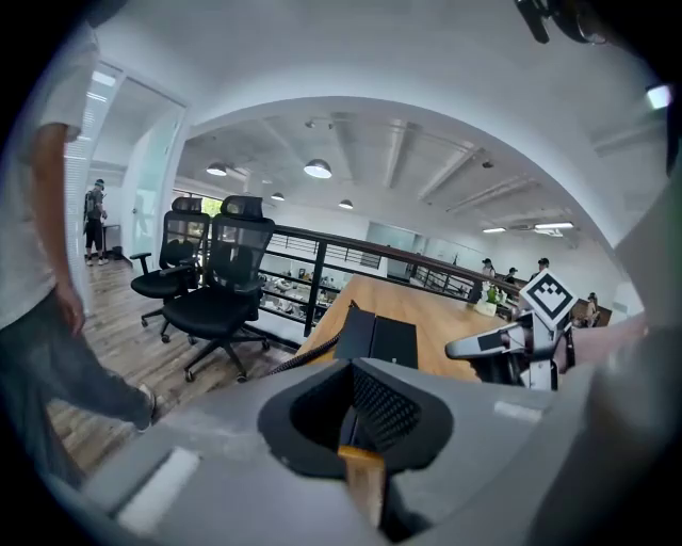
I'd like to know the distance between point <487, 290> and the telephone located at <378, 339>. Give it in cm. Answer in JSON. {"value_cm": 87}
Which is farther from the spot the photo was taken from, point <487, 290> or point <310, 146>? Answer in JSON. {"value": "point <310, 146>"}
What distance separates the telephone located at <378, 339> from the camera, in cm? Answer in JSON. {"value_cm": 23}
What is the Euclidean distance between point <226, 252> and point <460, 238>, in cm? Answer in JSON. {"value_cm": 676}
How much is the distance from point <310, 146> to point <247, 185>, in cm? Answer in JSON. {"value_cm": 197}
Next: depth of point <278, 155> minus depth of point <307, 170>. Give it in cm. Answer in JSON. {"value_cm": 127}
Point <278, 155> from point <307, 170>, distance, in cm? Answer in JSON. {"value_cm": 239}
Report the depth value at point <247, 185>. Give it in cm. Answer in JSON. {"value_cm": 364}
